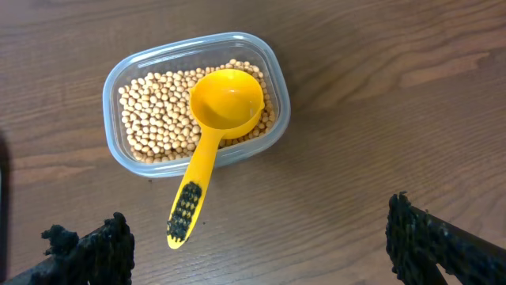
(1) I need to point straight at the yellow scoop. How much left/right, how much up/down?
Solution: left: 2.3 cm / up: 0.0 cm
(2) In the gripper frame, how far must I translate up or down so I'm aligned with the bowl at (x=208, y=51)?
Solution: up: 4.8 cm
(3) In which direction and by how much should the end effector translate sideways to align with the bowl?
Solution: left: 4.2 cm
